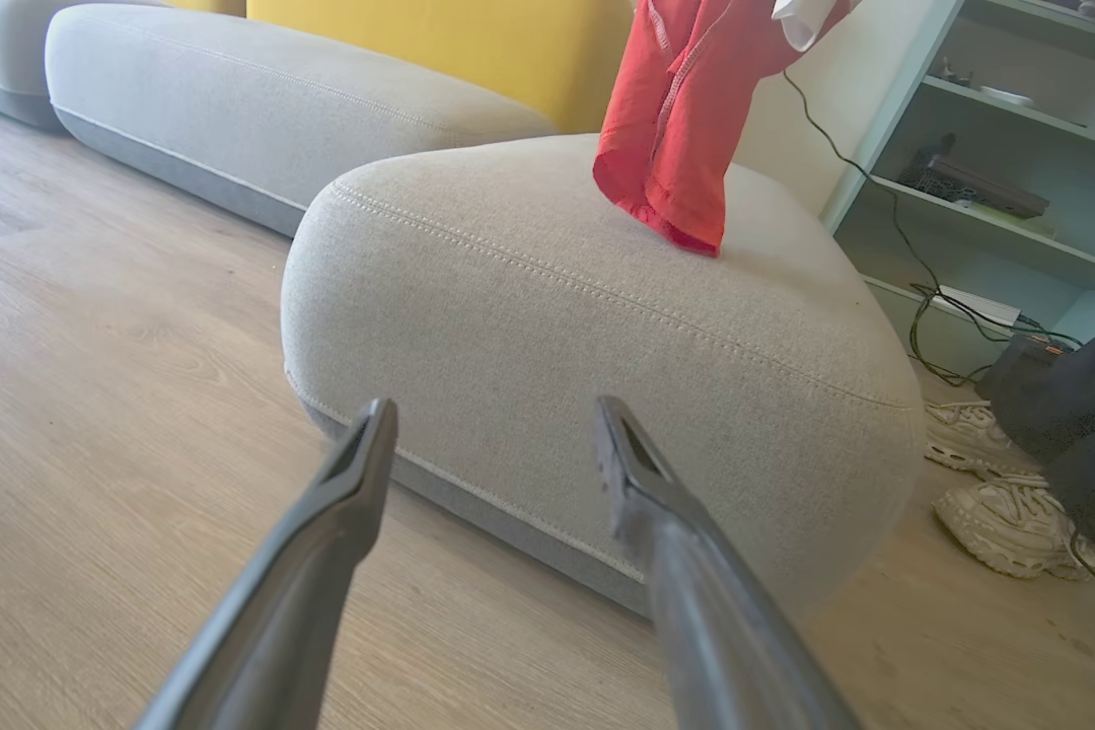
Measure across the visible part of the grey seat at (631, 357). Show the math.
Real size ~ 51.7 cm
Edge pixels: (322, 191), (904, 504)
Apparent size = sqrt((904 - 322)**2 + (504 - 191)**2) = 661 px
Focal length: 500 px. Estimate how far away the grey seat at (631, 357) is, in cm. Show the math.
Depth = focal length * real size / apparent size = 500 * 51.7 / 661 = 39.1 cm
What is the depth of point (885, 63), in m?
1.26
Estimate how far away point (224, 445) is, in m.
0.57
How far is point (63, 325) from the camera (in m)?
0.67
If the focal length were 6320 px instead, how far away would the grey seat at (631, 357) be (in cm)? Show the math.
Depth = focal length * real size / apparent size = 6320 * 51.7 / 661 = 494.3 cm
